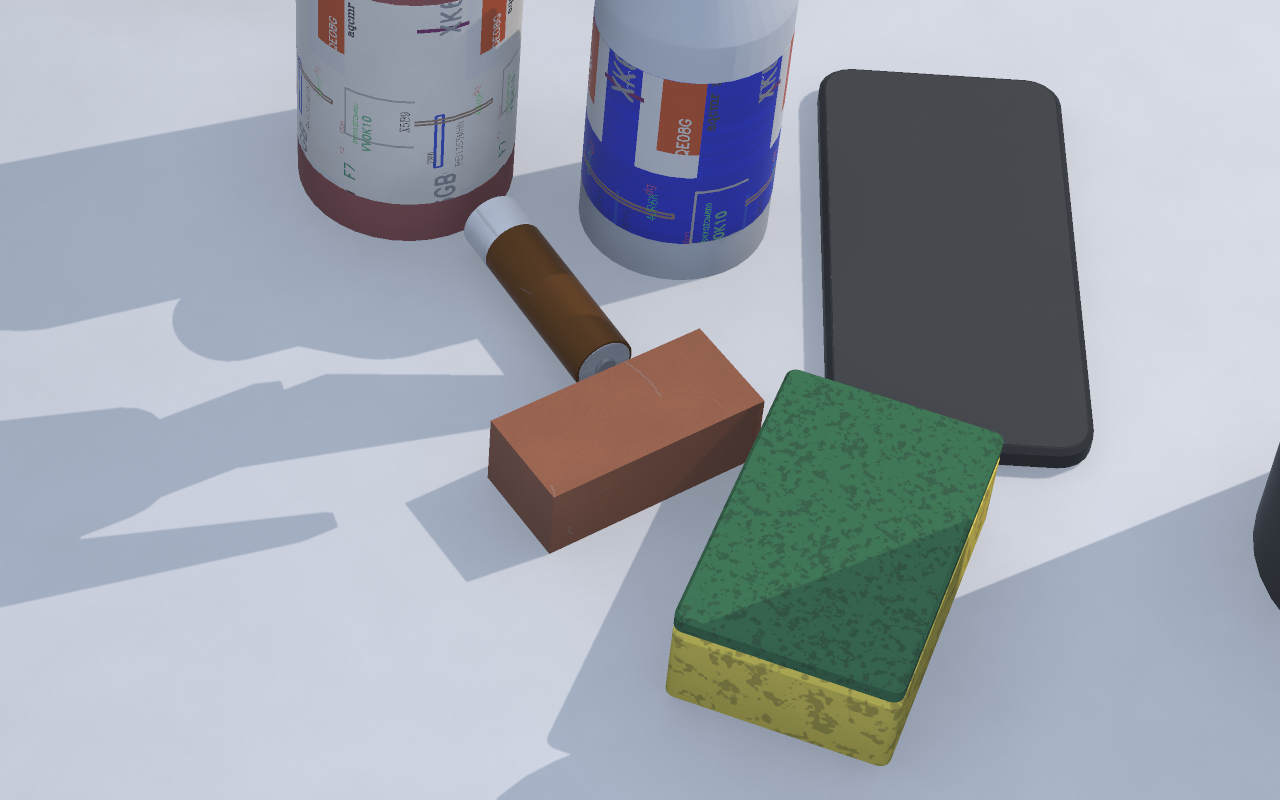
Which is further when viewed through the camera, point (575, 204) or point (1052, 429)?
point (575, 204)

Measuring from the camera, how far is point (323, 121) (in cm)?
92.9

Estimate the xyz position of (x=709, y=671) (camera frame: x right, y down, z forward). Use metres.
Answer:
(0.018, 0.069, 0.830)

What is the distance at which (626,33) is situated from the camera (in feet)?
2.913

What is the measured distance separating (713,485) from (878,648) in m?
0.096

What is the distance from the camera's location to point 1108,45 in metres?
1.031

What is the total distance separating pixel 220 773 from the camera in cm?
82.0

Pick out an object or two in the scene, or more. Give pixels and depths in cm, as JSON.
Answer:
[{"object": "phone", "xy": [954, 255], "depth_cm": 95.1}, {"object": "sponge", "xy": [833, 567], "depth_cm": 83.5}]

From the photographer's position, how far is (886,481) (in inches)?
33.69

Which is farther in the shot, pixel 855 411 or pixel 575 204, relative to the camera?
pixel 575 204

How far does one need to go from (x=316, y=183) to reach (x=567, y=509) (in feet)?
0.481

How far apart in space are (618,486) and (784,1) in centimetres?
14.1

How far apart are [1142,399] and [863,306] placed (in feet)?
0.275

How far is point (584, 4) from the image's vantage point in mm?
1027

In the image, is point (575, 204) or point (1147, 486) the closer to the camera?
point (1147, 486)

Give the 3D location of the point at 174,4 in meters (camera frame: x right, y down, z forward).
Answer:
(-0.145, -0.123, 1.013)

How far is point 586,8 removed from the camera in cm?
102.5

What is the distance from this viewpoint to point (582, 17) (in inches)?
40.25
